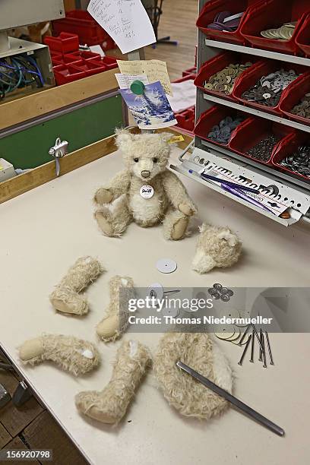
What is the distance between the camera and the red plastic bin at pixel (255,77) in m? Roughly is fine. Just the number.
Answer:
1.3
The spot at (46,196) or the metal tool at pixel (232,400), farther from camera?
Answer:
spot at (46,196)
depth of the sitting teddy bear at pixel (144,189)
In m, please. Roughly is fine. Just the number.
Answer:
1.3
which of the pinned paper at pixel (150,107) and the metal pin at pixel (264,351) does the camera see from farther away
Answer:
pinned paper
